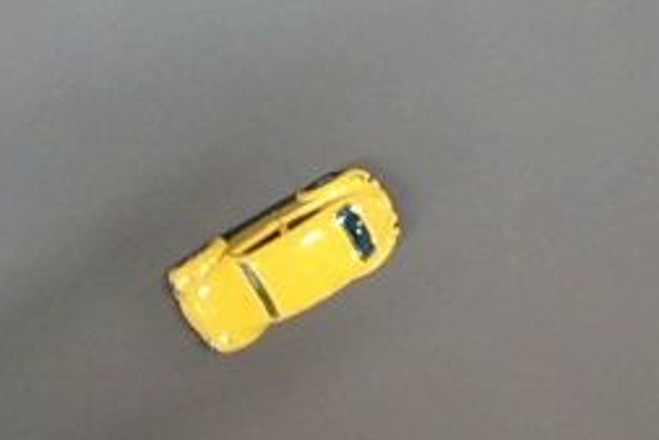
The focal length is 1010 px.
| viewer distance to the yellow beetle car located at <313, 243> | 44.8 cm. |
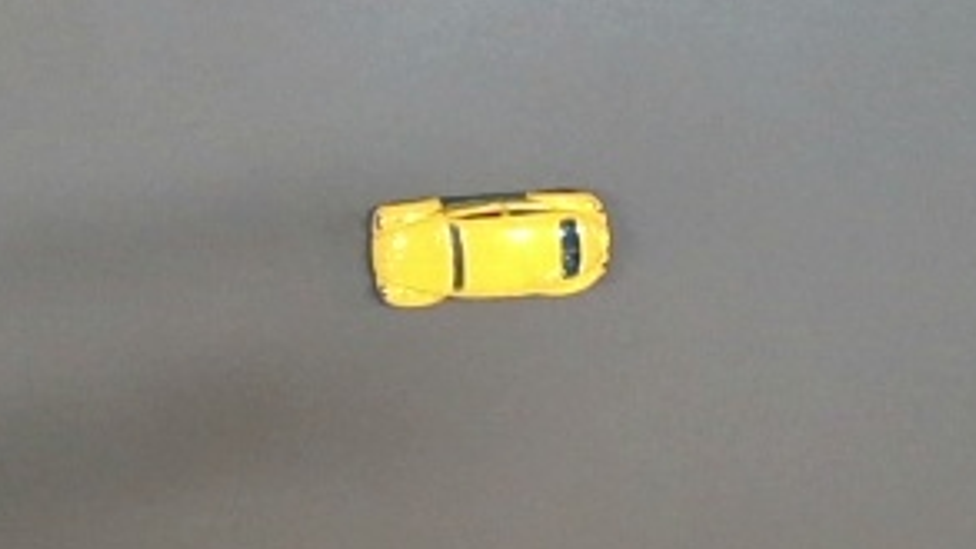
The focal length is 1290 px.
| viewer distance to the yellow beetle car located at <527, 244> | 57.2 cm. |
